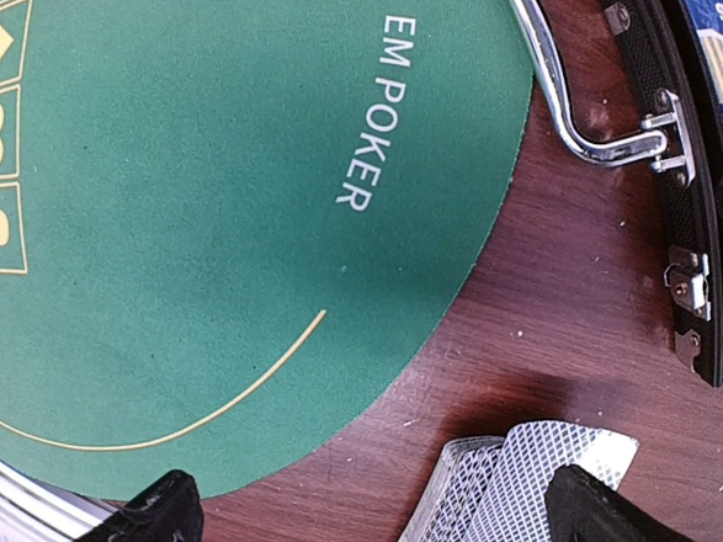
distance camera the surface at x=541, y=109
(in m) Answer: 0.133 m.
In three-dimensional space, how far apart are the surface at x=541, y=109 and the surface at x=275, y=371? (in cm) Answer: 14.0 cm.
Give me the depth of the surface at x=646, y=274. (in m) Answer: 0.145 m.
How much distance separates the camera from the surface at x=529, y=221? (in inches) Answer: 5.6 in.
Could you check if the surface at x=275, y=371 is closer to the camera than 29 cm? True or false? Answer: True.
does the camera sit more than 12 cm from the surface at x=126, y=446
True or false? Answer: True.
